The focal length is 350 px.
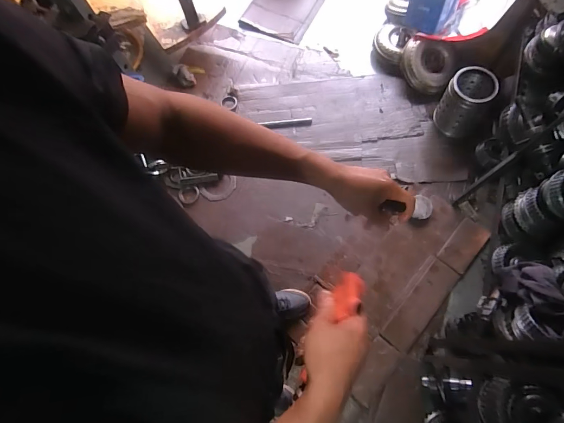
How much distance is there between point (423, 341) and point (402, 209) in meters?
0.940

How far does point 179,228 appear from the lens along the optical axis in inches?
11.88

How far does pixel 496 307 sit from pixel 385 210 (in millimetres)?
640

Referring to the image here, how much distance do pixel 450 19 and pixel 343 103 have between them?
0.598 m

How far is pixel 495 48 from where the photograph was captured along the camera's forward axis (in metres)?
1.462

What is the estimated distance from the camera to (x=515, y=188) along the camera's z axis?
1075mm

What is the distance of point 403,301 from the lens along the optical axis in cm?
130.8

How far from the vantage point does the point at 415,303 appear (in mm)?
1302

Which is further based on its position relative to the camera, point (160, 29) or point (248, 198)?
point (160, 29)

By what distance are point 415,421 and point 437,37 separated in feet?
5.023

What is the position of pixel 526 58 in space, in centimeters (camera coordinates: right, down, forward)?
(82.9, -51.8, 114.9)

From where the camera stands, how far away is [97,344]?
0.215 m

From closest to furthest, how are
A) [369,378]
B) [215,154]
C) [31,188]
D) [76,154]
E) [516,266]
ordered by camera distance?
[31,188], [76,154], [215,154], [516,266], [369,378]

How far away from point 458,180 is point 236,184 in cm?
93.9

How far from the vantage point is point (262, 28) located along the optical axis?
178.9 cm

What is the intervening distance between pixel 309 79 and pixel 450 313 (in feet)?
3.952

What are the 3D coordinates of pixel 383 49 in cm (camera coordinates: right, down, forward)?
(49.1, -77.8, 167.6)

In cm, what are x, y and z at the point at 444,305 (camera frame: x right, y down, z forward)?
(61.0, 35.1, 128.9)

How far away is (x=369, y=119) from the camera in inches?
63.00

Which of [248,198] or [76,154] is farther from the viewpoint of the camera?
[248,198]

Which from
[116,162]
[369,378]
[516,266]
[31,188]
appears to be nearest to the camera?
[31,188]

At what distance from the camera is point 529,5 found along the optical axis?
4.200ft
